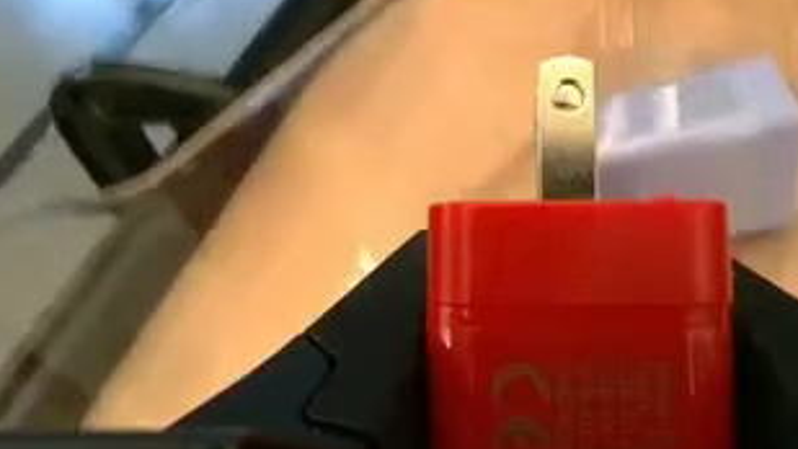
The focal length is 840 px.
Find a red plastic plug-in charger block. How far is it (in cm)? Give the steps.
Pixel: (579, 285)
Opposite edges: (429, 390), (732, 390)
Span in the image = 732 - 429 = 303 px
True span ~ 2.6 cm
Distance from the camera = focal length * true span / span in the image = 840 * 2.6 / 303 = 7.2 cm
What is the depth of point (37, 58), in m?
1.925
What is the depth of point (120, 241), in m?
0.272
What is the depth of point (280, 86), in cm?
29.1
